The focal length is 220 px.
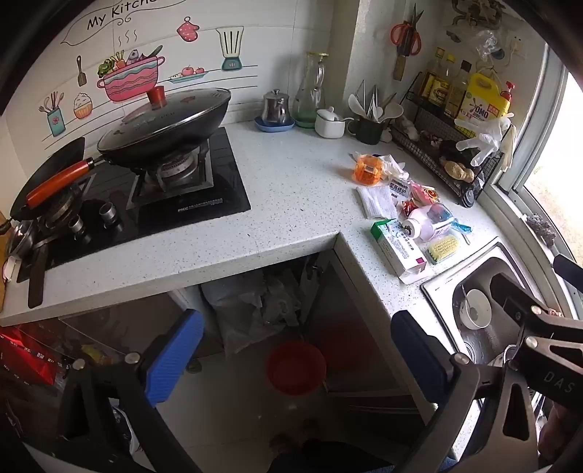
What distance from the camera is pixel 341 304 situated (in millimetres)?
485

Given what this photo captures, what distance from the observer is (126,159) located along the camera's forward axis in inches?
11.63

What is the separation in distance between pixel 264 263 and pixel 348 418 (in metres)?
0.820

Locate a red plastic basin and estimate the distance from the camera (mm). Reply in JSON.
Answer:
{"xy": [296, 368], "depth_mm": 851}

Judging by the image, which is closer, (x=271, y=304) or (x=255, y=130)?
(x=255, y=130)

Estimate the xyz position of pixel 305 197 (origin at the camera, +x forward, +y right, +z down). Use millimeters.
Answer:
(446, 22, -95)

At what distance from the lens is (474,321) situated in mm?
471

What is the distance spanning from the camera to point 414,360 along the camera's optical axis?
78mm

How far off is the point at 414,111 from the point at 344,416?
1305 millimetres

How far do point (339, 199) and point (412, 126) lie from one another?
492mm

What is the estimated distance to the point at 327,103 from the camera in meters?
0.665

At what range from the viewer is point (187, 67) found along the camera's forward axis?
46.3 cm

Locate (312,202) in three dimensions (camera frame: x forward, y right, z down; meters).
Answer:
(0.440, 0.036, -0.083)

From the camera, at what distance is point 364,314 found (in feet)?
1.254

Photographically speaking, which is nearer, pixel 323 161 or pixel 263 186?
pixel 263 186

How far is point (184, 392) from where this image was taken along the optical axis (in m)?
0.785

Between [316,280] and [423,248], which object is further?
[316,280]

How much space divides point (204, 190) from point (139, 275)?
8.45 inches
